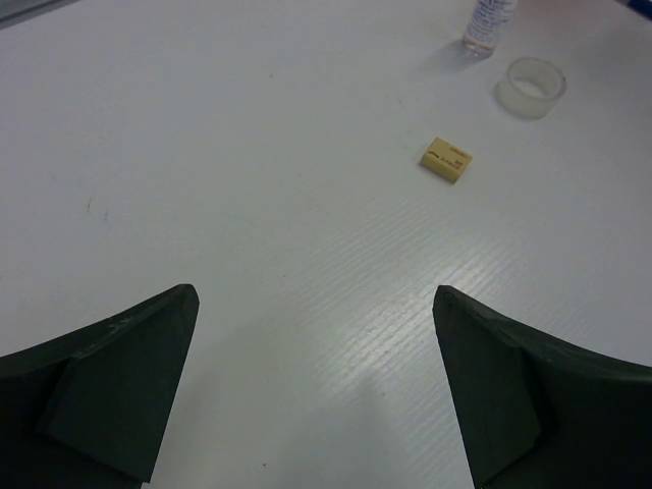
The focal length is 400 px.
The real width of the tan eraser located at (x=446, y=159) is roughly 33 mm.
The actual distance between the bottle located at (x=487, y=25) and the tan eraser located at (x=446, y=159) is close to 135 mm.
